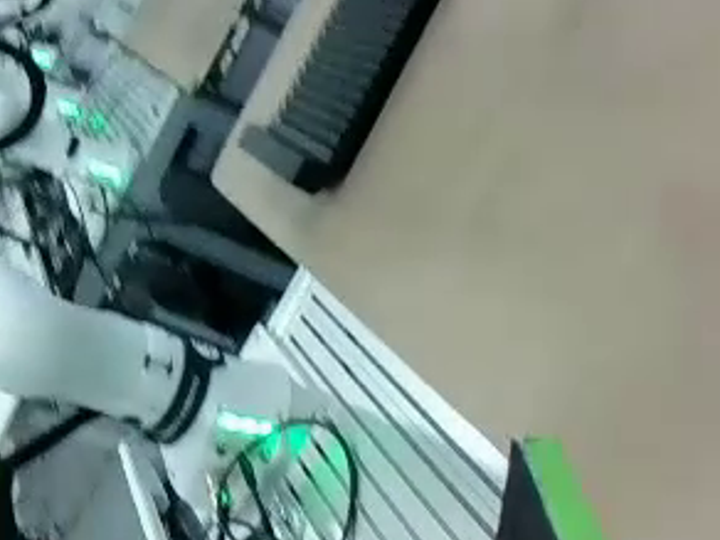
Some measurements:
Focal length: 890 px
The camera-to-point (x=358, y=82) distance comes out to 0.857 meters.
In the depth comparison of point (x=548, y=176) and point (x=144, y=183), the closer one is point (x=548, y=176).
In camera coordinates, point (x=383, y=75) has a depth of 0.839 meters.
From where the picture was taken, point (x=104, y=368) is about 0.928 meters away.
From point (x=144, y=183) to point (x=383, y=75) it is 1.227 meters.
